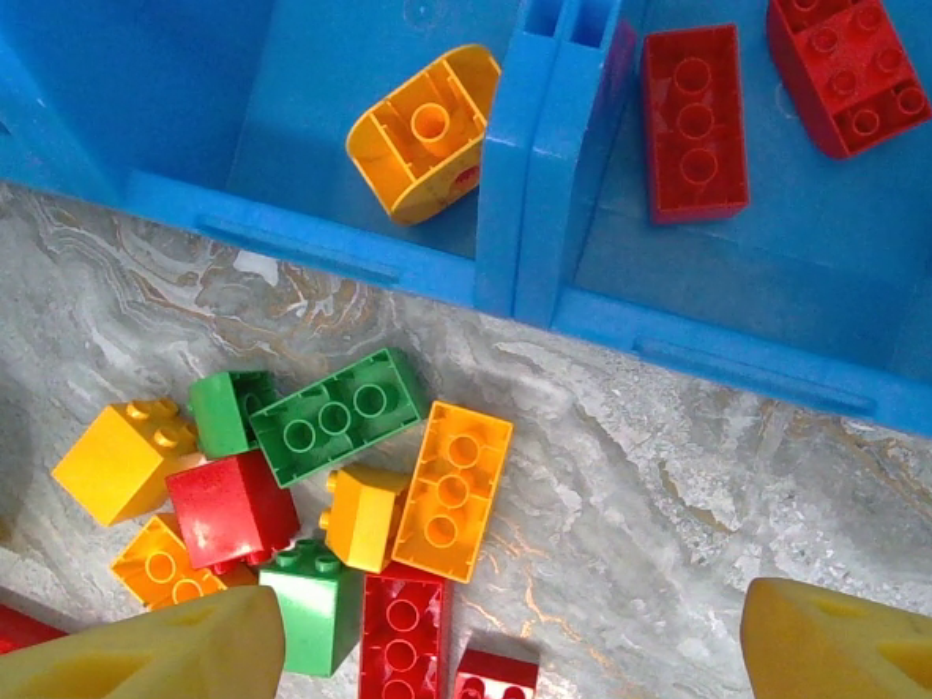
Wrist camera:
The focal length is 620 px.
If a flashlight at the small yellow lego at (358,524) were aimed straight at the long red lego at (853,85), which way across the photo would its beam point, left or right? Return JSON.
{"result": "right"}
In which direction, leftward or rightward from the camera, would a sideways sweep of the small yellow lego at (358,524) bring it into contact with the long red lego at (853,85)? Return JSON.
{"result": "rightward"}
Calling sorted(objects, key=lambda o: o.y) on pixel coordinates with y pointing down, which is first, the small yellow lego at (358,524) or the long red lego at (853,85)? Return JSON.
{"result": "the long red lego"}
